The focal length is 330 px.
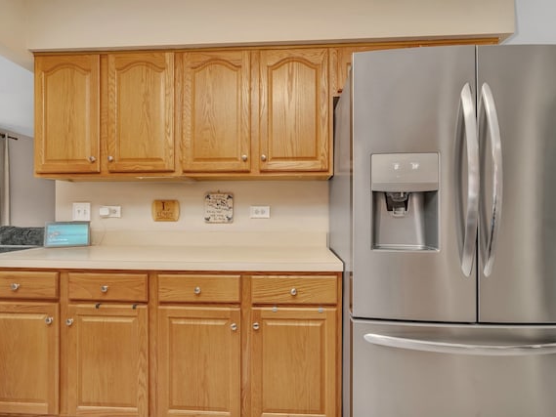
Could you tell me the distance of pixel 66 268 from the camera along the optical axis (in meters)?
1.58

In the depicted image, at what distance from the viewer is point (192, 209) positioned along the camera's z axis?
221 centimetres

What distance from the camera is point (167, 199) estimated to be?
222 centimetres

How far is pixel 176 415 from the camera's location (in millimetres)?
1530

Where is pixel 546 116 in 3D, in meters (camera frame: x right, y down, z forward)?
(0.96, -0.33, 1.17)

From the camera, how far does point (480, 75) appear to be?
1.19 m

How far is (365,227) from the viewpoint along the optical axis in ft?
4.15

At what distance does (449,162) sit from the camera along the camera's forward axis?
120cm

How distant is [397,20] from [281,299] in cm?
161

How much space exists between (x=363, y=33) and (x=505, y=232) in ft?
4.17

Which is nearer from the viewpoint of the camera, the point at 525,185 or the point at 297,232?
the point at 525,185

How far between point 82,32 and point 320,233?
73.1 inches

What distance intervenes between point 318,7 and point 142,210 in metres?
1.67

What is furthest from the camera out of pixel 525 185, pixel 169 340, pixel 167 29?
pixel 167 29

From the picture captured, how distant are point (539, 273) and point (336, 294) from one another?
2.49ft

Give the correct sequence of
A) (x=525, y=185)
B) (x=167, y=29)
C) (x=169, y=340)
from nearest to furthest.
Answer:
(x=525, y=185) < (x=169, y=340) < (x=167, y=29)

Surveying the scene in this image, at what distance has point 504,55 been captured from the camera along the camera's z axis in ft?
3.89

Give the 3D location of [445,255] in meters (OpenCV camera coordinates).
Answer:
(0.61, 0.17, 1.20)

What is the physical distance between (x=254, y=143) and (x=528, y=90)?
124cm

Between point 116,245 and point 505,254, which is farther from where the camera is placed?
point 116,245

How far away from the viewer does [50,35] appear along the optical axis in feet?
6.30

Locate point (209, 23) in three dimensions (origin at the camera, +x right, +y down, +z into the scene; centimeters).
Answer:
(-39, -105, 186)

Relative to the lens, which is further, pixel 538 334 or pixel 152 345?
pixel 152 345
